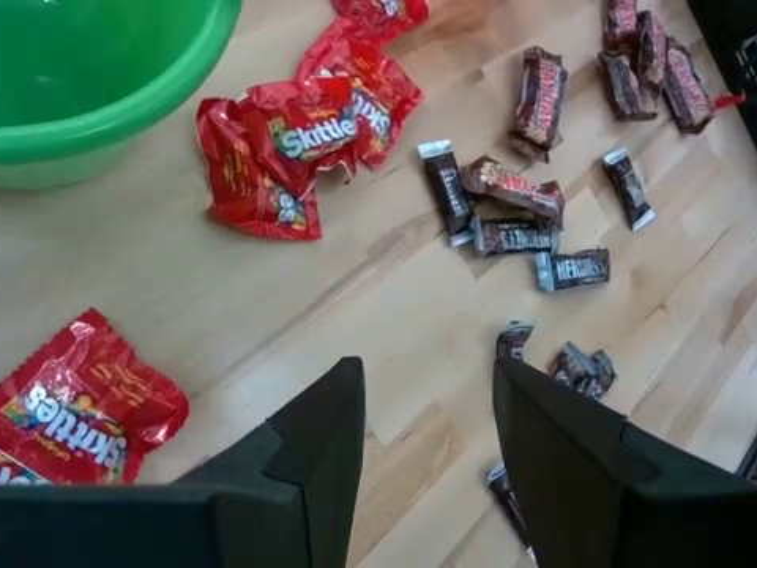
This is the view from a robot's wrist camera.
**Question:** Sharing only one half of the picture, right or left, which half would mostly show the red sweet packet at (84, 409)?
**Answer:** Left

**Question:** If the red sweet packet at (84, 409) were shoved to the right across the picture, would it head toward the middle or the edge?
**Answer:** The middle

**Question:** Before grasping, the arm should get the green bucket at (24, 84) into the image centre. Should the camera yaw left or right?
**Answer:** Left

